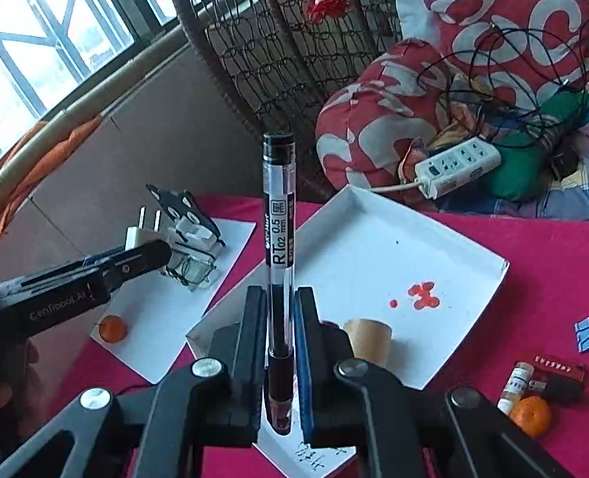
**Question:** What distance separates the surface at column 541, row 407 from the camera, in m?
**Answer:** Its depth is about 0.243 m.

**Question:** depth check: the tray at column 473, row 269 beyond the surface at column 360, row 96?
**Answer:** no

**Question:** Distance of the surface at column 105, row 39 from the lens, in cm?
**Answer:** The surface at column 105, row 39 sits about 67.0 cm away.

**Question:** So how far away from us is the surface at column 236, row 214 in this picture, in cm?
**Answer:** Roughly 61.3 cm.

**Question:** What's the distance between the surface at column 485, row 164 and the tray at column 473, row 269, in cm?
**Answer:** Looks like 17.0 cm.

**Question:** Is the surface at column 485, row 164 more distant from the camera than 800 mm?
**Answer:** no

